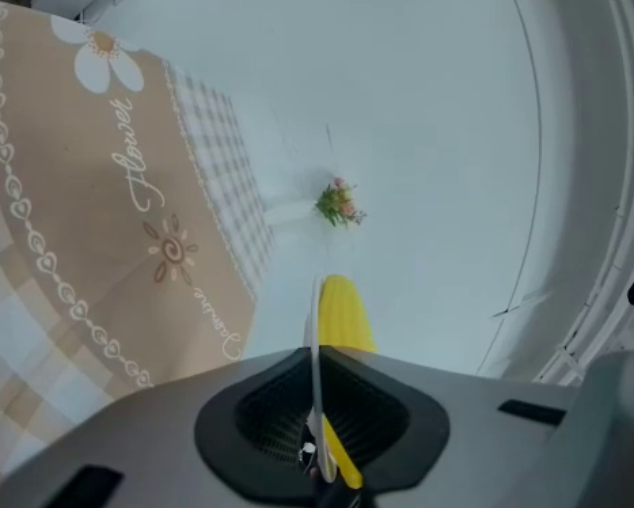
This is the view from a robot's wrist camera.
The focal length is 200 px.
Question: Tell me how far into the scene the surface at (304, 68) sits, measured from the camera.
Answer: 568 mm

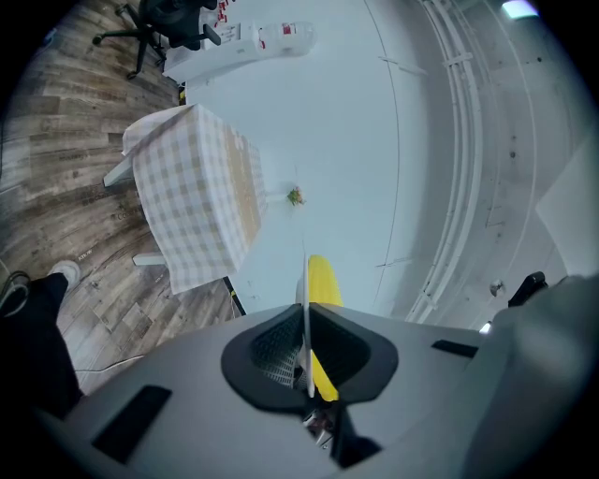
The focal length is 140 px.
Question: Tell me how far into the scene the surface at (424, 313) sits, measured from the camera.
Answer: 1657 mm

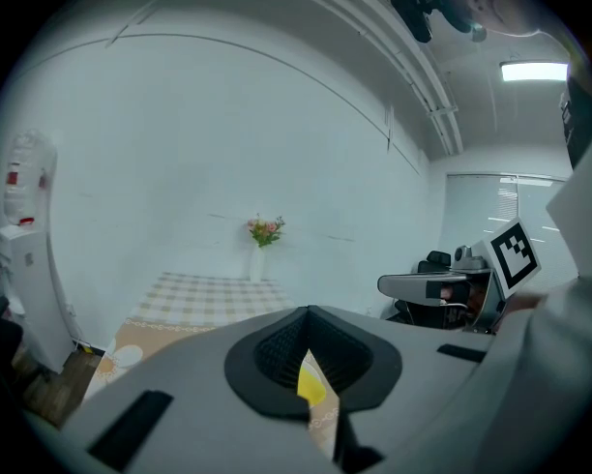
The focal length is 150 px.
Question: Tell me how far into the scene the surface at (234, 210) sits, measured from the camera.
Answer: 704 mm

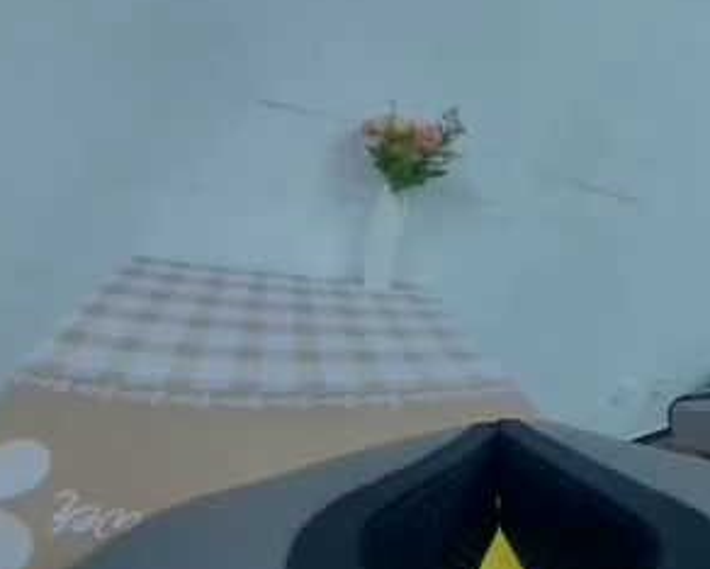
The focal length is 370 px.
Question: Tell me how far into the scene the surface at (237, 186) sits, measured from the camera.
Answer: 699 mm

